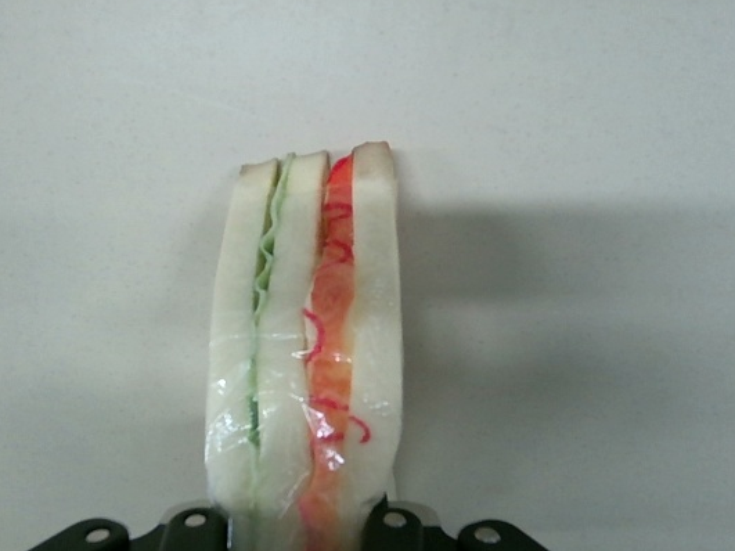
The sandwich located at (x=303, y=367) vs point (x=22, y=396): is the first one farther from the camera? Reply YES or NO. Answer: NO.
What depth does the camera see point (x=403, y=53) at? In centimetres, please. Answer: About 16.4 cm.
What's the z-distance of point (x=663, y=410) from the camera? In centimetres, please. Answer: About 19.3 cm.
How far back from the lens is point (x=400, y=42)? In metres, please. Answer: About 0.163 m.
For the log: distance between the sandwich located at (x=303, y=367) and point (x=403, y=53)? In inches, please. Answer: About 3.9 in.
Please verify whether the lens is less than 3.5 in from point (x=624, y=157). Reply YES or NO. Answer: NO.
